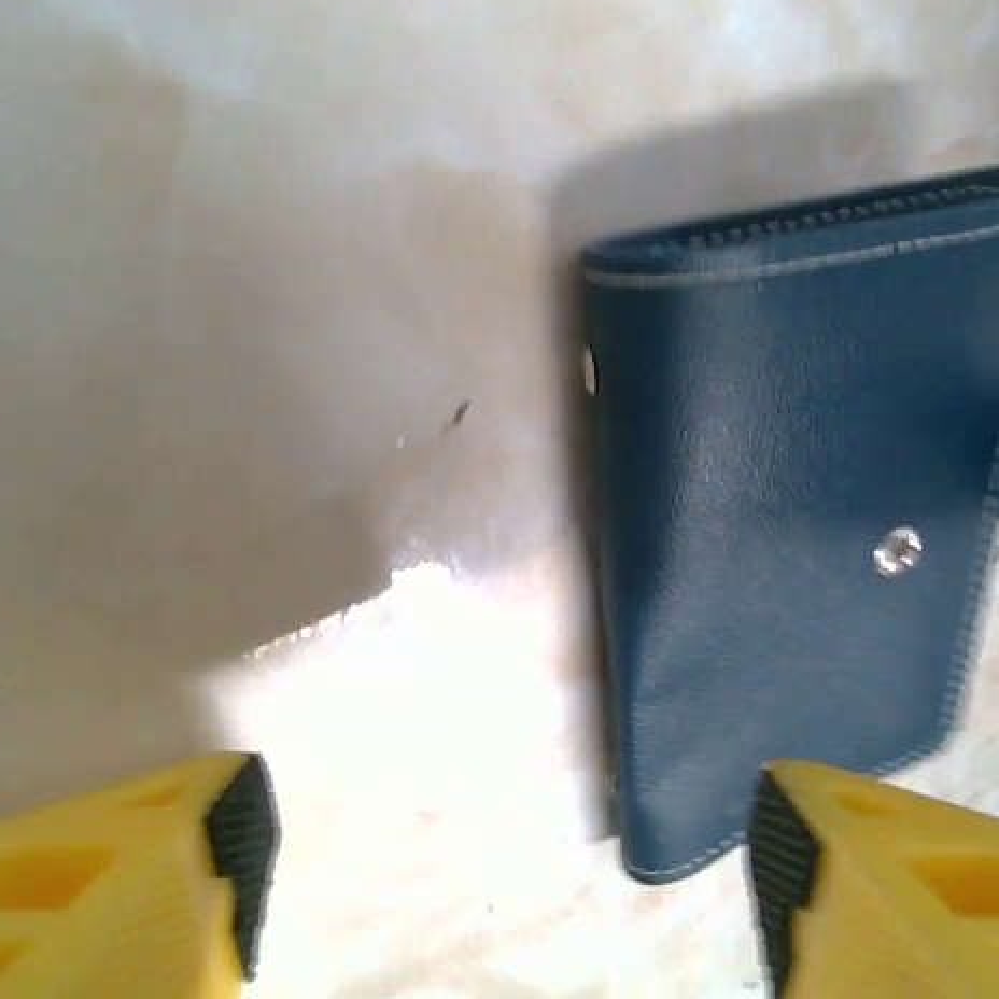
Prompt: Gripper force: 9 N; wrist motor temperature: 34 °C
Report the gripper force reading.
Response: The gripper force is 9 N.

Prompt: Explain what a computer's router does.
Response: A router directs data between networks, such as between a home network and the internet.

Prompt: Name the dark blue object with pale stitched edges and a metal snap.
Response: Probably a wallet or a small leather case.

Prompt: Distance of the card holder at <808, 483> from the gripper fingertips? (Unit: millimetres)
Response: Around 63 mm.

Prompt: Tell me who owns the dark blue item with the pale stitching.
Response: Can't tell from the photo.

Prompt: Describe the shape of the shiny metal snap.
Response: The snap is round.

